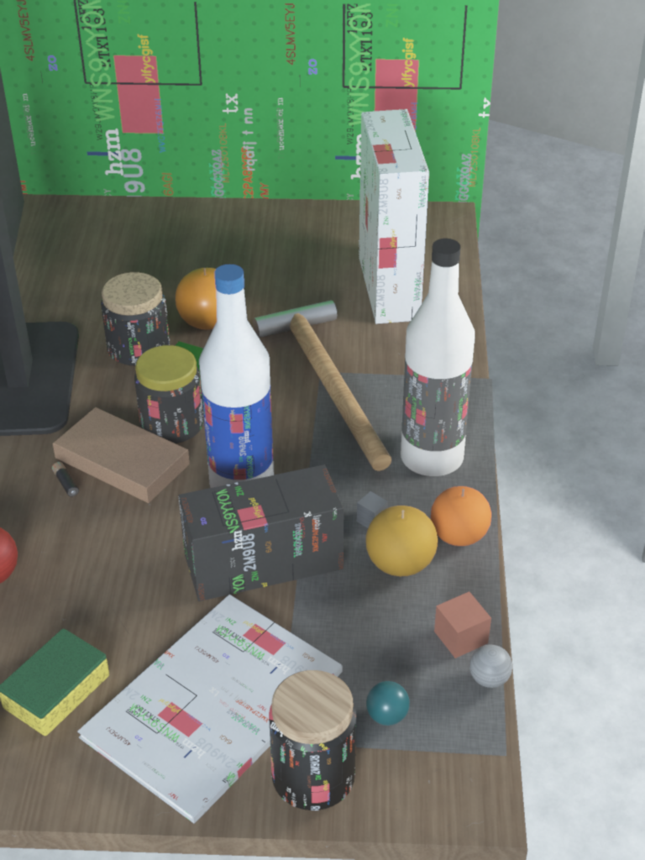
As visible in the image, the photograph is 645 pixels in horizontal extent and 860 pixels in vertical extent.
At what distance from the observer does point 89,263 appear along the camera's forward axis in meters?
1.922

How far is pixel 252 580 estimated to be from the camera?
57.03 inches

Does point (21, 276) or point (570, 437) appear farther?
point (570, 437)

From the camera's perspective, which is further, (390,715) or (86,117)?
(86,117)

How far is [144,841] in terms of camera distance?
1241mm

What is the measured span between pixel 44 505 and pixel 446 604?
0.491m

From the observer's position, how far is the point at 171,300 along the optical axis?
1.855m

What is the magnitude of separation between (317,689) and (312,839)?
14.4cm

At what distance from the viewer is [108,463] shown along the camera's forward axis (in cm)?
157.4

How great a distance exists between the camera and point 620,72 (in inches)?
140.36

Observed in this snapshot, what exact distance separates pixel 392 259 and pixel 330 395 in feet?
0.676

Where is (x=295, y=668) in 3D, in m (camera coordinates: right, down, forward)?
(-0.028, 0.243, 1.366)

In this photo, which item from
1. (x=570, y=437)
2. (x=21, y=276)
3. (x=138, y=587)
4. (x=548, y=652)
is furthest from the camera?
(x=570, y=437)

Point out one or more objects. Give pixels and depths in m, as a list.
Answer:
- box (262, 532): 1.403 m
- ball (387, 703): 1.299 m

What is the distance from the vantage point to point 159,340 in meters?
1.731

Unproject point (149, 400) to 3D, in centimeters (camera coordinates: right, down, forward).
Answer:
(-20.4, -3.5, 158.6)

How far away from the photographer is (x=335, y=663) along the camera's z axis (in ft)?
4.495

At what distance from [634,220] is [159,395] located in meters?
1.500
